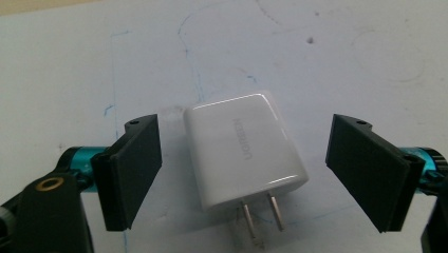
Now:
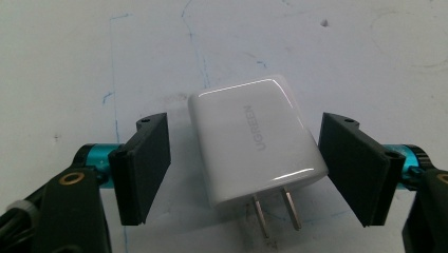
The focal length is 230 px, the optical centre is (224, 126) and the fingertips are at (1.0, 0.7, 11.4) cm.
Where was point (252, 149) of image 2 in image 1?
[240, 158]
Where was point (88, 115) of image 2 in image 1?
[90, 126]
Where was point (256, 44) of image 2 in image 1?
[247, 60]
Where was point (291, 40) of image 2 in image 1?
[279, 56]
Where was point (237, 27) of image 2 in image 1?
[229, 44]
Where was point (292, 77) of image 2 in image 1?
[280, 90]
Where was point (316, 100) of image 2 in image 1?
[302, 112]
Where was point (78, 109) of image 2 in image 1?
[81, 120]
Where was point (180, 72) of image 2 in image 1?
[176, 86]
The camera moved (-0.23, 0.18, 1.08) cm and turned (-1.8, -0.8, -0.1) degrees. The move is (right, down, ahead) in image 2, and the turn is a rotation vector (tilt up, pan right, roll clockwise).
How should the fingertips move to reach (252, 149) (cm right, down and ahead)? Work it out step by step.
Same point in image 1: (240, 158)
Lens distortion: small
With the camera's turn undone = (240, 158) rotated by (1.8, 0.8, 0.1) degrees = (243, 151)
Disparity in x = 243 − 252 = -9 px, too small to triangulate
Depth ≈ 8.7 cm
Right of the camera = (x − centre x) × depth ÷ focal length = (252 − 224) × 8.7 ÷ 230 = 1.1 cm
Down from the camera = (y − centre y) × depth ÷ focal length = (149 − 126) × 8.7 ÷ 230 = 0.9 cm
From the fingertips = (right, down, depth) − fingertips = (1.1, 0.9, 8.7) − (1.0, 0.7, 11.4) = (0.1, 0.2, -2.7) cm
Between the fingers? maybe
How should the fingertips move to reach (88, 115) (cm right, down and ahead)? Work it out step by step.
Same point in image 1: (90, 126)
Lens distortion: small
With the camera's turn undone = (90, 126) rotated by (1.8, 0.8, 0.1) degrees = (94, 119)
Disparity in x = 94 − 88 = 6 px, too small to triangulate
Depth ≈ 12.8 cm
Right of the camera = (x − centre x) × depth ÷ focal length = (88 − 224) × 12.8 ÷ 230 = -7.6 cm
Down from the camera = (y − centre y) × depth ÷ focal length = (115 − 126) × 12.8 ÷ 230 = -0.6 cm
From the fingertips = (right, down, depth) − fingertips = (-7.6, -0.6, 12.8) − (1.0, 0.7, 11.4) = (-8.6, -1.3, 1.4) cm
Between the fingers? no
